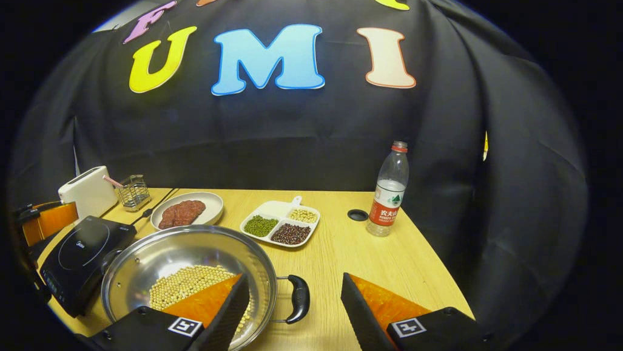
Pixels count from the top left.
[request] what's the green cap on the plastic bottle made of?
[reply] cap is red, not green; material unclear
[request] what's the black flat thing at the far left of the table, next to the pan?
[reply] a portable cooktop
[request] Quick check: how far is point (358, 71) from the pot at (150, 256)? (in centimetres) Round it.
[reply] around 77cm
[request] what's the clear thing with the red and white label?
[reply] It's a plastic bottle.
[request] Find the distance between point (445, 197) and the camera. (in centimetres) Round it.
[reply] around 66cm
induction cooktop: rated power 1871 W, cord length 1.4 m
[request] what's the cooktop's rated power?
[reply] The cooktop is rated at 1871 W.
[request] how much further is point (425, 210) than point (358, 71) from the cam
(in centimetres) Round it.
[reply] around 14cm
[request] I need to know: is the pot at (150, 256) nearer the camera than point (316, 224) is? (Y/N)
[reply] Y
